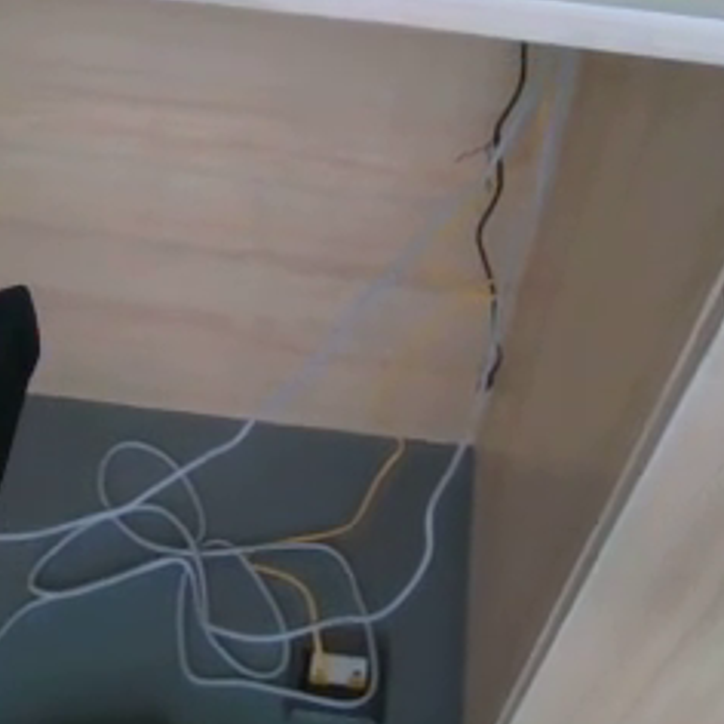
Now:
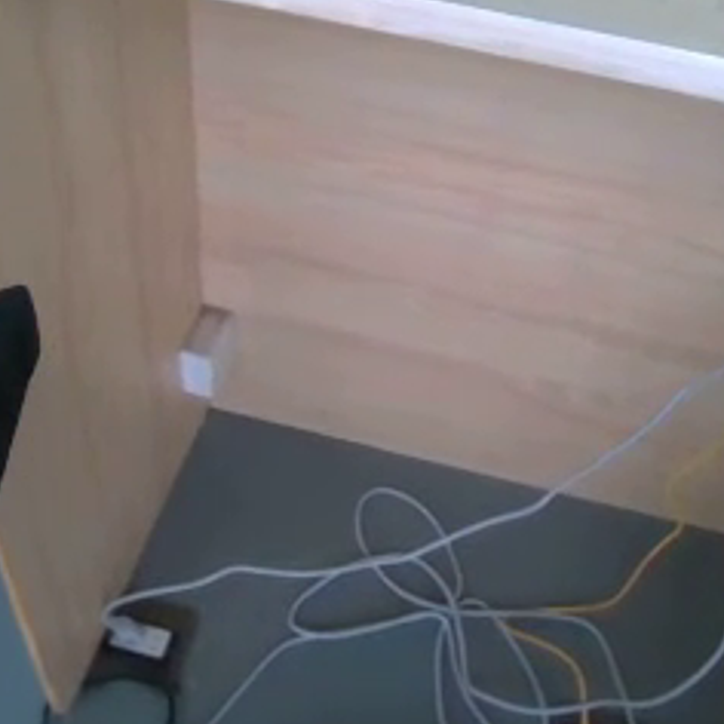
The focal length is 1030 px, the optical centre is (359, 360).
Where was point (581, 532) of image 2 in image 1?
[324, 463]
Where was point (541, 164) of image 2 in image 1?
[185, 97]
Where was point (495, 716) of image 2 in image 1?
[236, 649]
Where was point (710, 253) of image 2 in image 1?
[365, 170]
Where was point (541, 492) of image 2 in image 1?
[286, 429]
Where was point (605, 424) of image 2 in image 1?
[325, 354]
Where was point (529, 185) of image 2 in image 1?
[180, 120]
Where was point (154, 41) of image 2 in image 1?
out of view
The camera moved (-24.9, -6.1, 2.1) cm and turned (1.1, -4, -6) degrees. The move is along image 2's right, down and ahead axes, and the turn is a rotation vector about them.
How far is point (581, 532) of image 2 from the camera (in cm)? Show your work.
In image 1: (324, 463)
Lens distortion: small
With the camera's turn undone = (324, 463) rotated by (-1.1, 4, 6) degrees = (384, 482)
Disparity in x = 384 - 581 = -197 px
Pixels from centre = 384 - 359 = 25 px
Depth = (focal length × move right - pixels from centre × move ahead) / disparity = (1030 × (-24.9) - 25 × 2.1) / (-197) = (-25647 - 52.5) / (-197) = -25699.5 / (-197) = 130.5 cm
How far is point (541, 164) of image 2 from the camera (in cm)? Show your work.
In image 1: (185, 97)
Lens distortion: small
With the camera's turn undone = (185, 97) rotated by (-1.1, 4, 6) degrees = (286, 107)
Disparity in x = 286 - 541 = -255 px
Pixels from centre = 286 - 359 = -73 px
Depth = (focal length × move right - pixels from centre × move ahead) / disparity = (1030 × (-24.9) - (-73) × 2.1) / (-255) = (-25647 - (-153.3)) / (-255) = -25493.7 / (-255) = 100.0 cm
